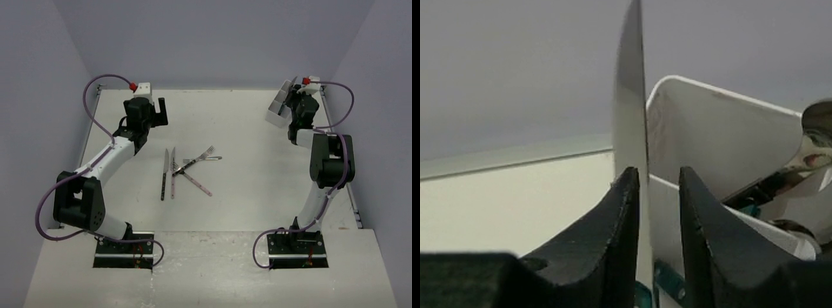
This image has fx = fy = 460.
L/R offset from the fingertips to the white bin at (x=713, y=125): Right 28 millimeters.
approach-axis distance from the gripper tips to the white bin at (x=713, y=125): 70 millimeters.
